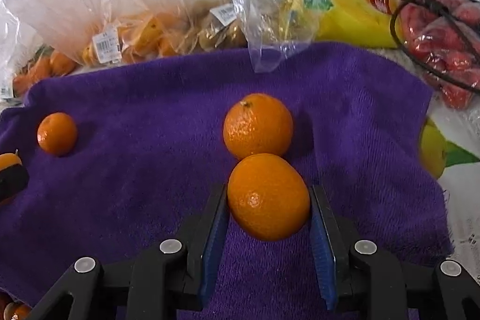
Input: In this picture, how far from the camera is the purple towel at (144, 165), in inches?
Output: 7.6 inches
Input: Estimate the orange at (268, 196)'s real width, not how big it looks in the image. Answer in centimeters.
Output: 2.9 centimeters
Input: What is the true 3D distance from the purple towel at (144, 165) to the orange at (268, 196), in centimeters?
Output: 13.0 centimeters
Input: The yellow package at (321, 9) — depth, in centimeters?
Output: 23.3 centimeters
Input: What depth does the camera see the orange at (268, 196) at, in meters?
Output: 0.100 meters
